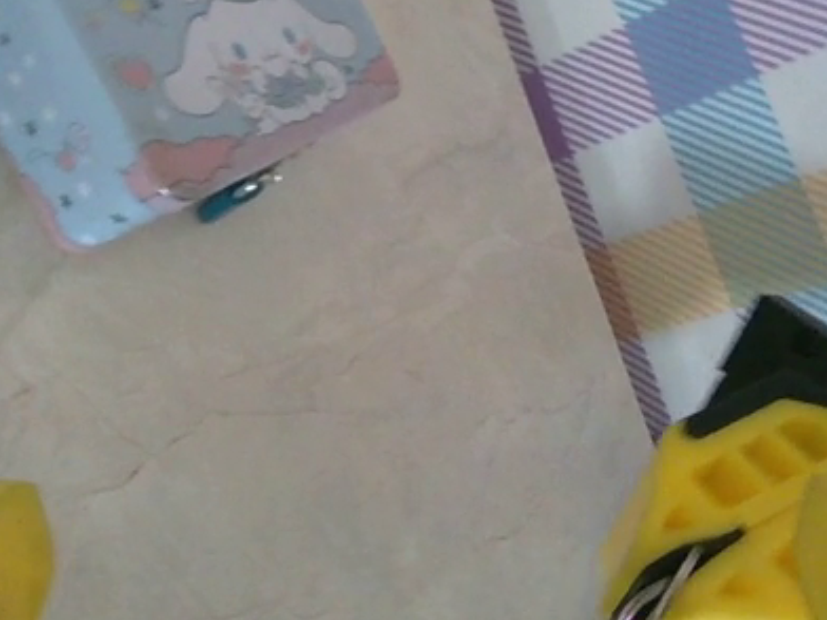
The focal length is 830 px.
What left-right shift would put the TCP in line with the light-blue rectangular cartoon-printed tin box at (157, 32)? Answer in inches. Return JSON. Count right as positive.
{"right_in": -3.8}
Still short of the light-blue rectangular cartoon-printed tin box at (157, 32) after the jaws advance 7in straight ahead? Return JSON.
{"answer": true}
